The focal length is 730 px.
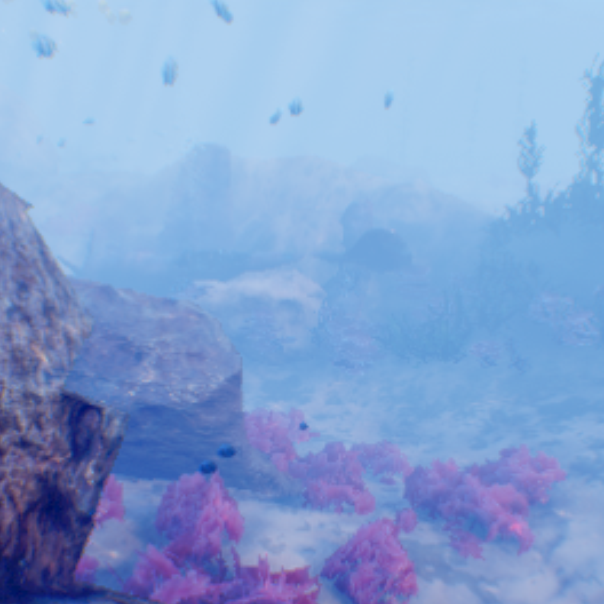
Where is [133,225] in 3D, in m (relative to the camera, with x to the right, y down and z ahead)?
(-6.32, -2.67, 28.90)

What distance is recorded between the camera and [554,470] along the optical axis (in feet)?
37.7

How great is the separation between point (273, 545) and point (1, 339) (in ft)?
15.0

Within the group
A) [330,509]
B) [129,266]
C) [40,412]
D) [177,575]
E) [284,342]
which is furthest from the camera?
[129,266]

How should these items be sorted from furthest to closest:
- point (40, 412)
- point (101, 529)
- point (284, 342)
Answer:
1. point (284, 342)
2. point (101, 529)
3. point (40, 412)

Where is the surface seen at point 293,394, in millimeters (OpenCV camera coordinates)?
(-179, 2593, 19414)

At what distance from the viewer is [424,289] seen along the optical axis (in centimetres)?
2273

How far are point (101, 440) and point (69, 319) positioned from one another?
1084mm

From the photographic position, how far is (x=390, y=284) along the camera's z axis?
75.1 ft

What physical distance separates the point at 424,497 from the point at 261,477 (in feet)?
8.54

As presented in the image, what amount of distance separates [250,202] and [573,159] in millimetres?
47613

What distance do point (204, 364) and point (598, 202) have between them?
14.2 m

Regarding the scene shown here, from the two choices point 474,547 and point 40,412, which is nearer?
point 40,412

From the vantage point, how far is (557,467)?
11653 mm

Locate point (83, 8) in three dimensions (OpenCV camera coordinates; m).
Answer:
(-20.16, -26.68, 74.07)

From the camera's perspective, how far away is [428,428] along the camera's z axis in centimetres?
1670

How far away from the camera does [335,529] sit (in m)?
9.41

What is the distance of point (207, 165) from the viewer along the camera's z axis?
28.2m

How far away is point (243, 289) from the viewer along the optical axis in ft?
68.2

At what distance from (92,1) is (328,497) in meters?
66.6

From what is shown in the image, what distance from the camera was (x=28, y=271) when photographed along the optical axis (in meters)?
6.12

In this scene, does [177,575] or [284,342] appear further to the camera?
[284,342]

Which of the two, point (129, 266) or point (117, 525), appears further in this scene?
point (129, 266)
